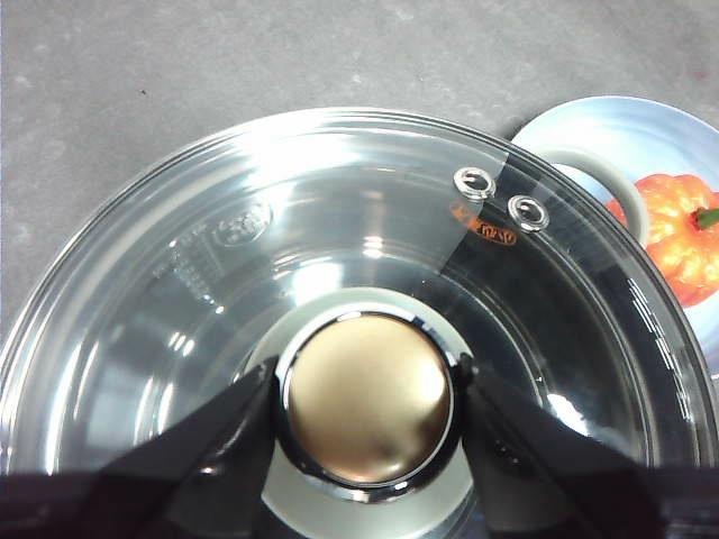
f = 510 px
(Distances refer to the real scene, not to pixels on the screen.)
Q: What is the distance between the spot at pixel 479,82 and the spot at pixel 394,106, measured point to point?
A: roughly 7.0 cm
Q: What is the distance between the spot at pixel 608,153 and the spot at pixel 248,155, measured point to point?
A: roughly 28.2 cm
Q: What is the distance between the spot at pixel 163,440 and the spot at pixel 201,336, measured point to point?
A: roughly 14.1 cm
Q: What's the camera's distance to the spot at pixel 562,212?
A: roughly 20.3 cm
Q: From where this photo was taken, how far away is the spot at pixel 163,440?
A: roughly 8.0 cm
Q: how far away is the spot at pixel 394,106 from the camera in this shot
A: roughly 38.5 cm
